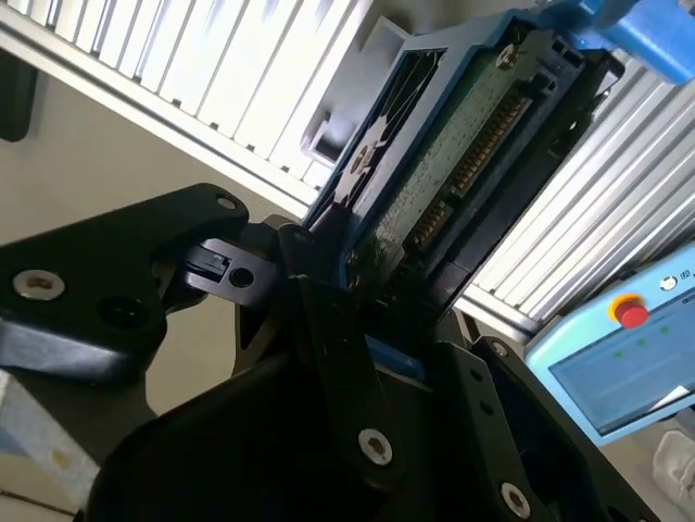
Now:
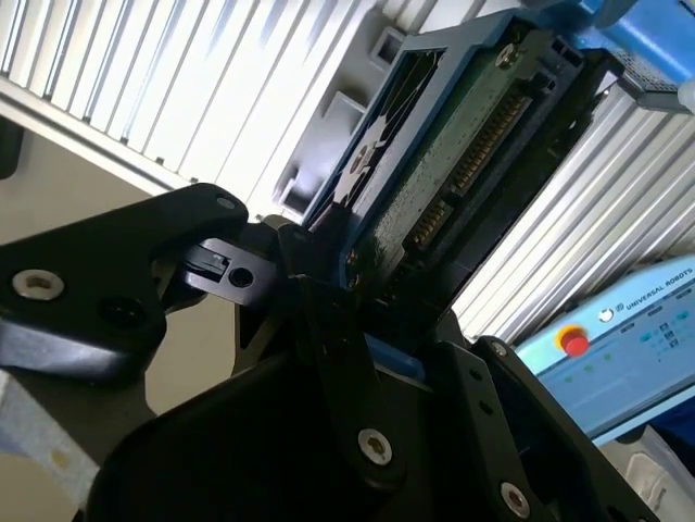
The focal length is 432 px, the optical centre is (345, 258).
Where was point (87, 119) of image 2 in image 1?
[95, 53]
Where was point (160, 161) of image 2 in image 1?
[176, 103]
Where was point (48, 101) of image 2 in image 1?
[52, 31]
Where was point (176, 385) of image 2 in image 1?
[192, 353]
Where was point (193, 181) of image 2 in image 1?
[214, 126]
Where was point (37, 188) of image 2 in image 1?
[50, 151]
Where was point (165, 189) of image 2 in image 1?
[182, 137]
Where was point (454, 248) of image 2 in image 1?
moved
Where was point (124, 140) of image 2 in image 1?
[137, 79]
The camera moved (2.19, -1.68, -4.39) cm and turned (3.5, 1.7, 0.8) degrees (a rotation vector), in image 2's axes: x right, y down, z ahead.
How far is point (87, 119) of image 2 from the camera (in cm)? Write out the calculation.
Match in image 1: (95, 53)
Lens distortion: small
Without the rotation = (95, 53) rotated by (-3.5, -1.7, -0.8) degrees = (82, 85)
Disparity in y = 85 - 119 = -34 px
Pixels from centre = 85 - 258 = -173 px
Depth = (focal length × move down - pixels from centre × move ahead) / disparity = (432 × (-1.68) - (-173) × (-4.39)) / (-34) = (-725.76 - 759.47) / (-34) = -1485.23 / (-34) = 43.7 cm
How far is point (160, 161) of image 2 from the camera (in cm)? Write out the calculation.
Match in image 1: (176, 103)
Lens distortion: small
Without the rotation = (176, 103) rotated by (-3.5, -1.7, -0.8) degrees = (163, 133)
Disparity in y = 133 - 161 = -28 px
Pixels from centre = 133 - 258 = -125 px
Depth = (focal length × move down - pixels from centre × move ahead) / disparity = (432 × (-1.68) - (-125) × (-4.39)) / (-28) = (-725.76 - 548.75) / (-28) = -1274.51 / (-28) = 45.5 cm
